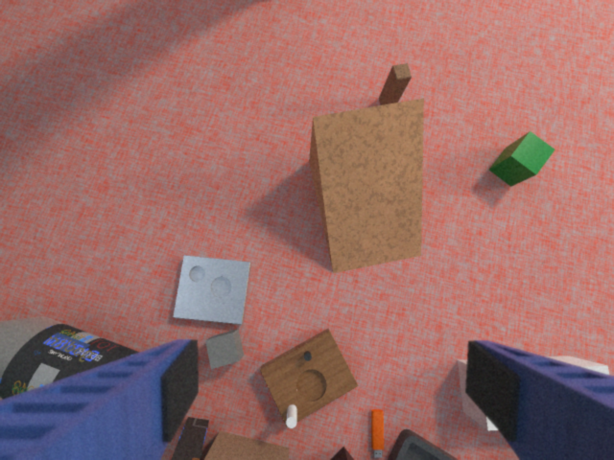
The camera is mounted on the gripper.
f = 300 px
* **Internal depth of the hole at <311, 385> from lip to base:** 0.5cm
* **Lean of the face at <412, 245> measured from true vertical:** 55 deg
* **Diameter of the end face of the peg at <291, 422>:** 0.8cm
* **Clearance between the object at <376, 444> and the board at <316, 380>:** 2.9cm
